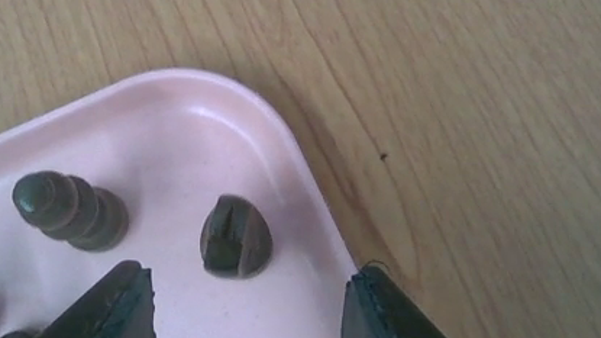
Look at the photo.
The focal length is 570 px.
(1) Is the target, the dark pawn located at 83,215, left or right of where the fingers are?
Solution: left
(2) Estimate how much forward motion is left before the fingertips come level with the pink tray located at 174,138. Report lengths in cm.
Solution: 6.4
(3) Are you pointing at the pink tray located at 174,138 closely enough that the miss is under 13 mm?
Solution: No
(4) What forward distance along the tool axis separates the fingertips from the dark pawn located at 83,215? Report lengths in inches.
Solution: 1.2
